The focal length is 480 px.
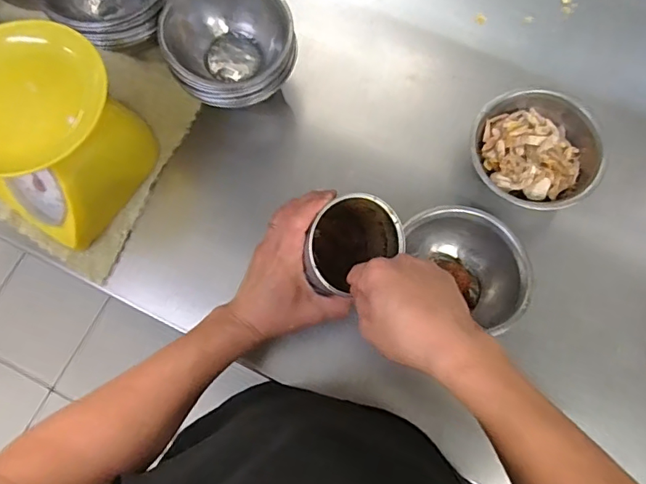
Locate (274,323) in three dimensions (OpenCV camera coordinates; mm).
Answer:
(-46, 79, 467)

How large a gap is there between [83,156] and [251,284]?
0.241 metres

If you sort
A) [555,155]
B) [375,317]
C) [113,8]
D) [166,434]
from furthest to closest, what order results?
[113,8] → [555,155] → [166,434] → [375,317]

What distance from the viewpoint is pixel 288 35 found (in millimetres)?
565

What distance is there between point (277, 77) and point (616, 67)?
0.514 m

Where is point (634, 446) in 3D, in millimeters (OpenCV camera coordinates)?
(345, 226, 525)

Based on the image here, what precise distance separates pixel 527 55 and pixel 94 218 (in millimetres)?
613

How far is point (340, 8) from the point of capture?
698mm

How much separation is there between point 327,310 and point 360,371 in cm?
13.0

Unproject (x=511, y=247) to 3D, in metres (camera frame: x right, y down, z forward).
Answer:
(0.208, 0.006, 0.522)

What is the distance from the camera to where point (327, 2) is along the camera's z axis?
70.2 centimetres

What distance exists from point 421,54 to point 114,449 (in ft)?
1.955

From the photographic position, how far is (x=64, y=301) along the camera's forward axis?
142.3 centimetres

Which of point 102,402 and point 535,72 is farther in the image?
point 535,72

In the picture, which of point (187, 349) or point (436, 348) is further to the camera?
point (187, 349)

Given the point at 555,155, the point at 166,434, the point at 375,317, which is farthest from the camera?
the point at 555,155

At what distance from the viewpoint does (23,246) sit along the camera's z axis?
59.9 centimetres

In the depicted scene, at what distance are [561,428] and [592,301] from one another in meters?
0.299

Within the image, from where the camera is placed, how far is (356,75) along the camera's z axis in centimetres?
66.6

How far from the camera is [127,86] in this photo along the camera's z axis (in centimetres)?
66.3

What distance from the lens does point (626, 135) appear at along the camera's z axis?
71.5 centimetres

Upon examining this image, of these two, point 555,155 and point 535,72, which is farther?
point 535,72

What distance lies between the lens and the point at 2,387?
146.7 cm
